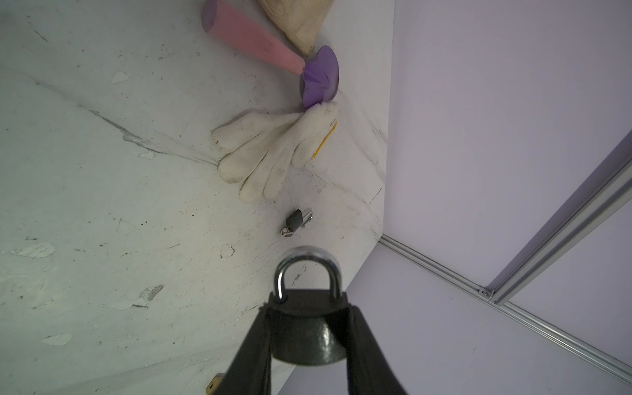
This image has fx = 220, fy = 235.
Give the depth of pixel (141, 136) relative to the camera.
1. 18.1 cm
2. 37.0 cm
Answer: 1
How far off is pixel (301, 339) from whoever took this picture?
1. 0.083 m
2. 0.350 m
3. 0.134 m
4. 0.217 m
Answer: 1
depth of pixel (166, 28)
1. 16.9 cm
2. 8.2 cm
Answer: 1
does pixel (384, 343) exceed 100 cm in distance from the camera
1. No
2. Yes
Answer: 1
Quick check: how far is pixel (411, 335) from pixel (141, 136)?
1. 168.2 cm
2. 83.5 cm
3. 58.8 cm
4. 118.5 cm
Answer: 2
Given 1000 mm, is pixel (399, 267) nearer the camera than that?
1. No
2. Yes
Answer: 2
